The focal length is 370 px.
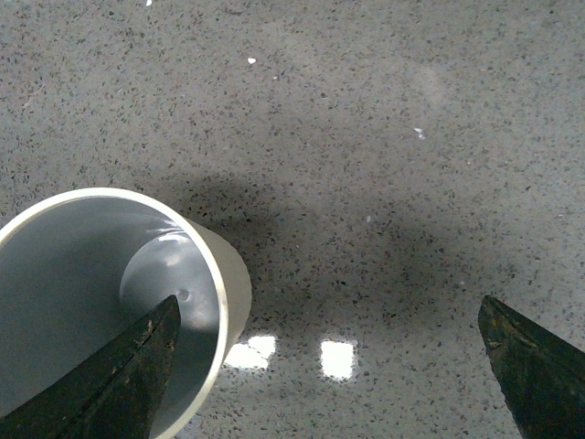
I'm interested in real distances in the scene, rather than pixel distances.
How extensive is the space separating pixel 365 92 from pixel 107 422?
0.201 metres

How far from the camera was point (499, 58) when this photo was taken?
217mm

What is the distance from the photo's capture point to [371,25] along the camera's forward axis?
0.219 m

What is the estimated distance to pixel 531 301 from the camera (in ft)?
0.656

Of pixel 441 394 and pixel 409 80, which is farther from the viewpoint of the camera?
pixel 409 80

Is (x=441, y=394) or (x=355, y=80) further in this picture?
(x=355, y=80)

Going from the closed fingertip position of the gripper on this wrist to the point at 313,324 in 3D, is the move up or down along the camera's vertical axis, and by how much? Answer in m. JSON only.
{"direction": "down", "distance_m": 0.032}

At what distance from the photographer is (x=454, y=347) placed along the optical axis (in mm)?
197

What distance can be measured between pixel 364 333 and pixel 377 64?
0.156 meters

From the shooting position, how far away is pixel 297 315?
19.9 cm

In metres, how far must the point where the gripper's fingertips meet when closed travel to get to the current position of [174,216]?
0.051

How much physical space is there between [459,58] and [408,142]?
0.062 meters

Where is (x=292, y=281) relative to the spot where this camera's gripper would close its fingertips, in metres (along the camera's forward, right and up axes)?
(0.101, -0.009, -0.009)

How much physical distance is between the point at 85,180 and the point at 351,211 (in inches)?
6.01

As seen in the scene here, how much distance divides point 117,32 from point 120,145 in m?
0.071

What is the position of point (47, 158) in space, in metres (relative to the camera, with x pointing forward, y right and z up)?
(0.208, -0.142, 0.038)

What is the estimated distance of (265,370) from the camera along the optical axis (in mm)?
196

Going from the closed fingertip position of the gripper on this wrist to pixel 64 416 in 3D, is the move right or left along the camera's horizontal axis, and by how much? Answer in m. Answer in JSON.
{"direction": "left", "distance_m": 0.046}

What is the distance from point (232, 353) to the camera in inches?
7.74

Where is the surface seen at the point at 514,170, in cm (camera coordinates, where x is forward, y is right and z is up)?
(20.8, 12.8, 3.1)

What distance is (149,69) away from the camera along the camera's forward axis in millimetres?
215

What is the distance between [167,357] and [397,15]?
22.7 centimetres

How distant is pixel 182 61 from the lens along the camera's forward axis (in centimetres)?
21.6

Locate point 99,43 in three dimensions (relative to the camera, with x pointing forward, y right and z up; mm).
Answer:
(217, -117, 109)
